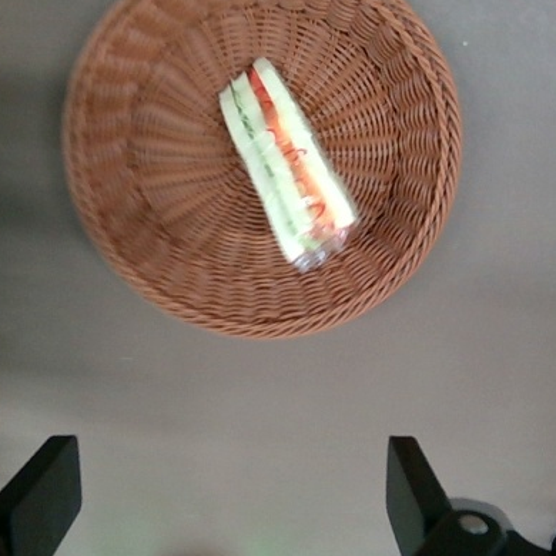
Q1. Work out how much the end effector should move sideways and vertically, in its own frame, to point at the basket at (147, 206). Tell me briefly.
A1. It's 9.7 cm to the left and 5.5 cm up.

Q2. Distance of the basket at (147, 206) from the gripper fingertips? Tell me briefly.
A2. Around 33.7 cm to the basket.

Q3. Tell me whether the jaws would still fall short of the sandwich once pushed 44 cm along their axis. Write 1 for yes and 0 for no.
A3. 0

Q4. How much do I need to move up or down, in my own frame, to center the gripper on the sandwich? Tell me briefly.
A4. That's 8.8 cm up, gripper frame.

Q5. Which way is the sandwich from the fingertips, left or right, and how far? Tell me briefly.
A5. Around 1.9 cm to the right.

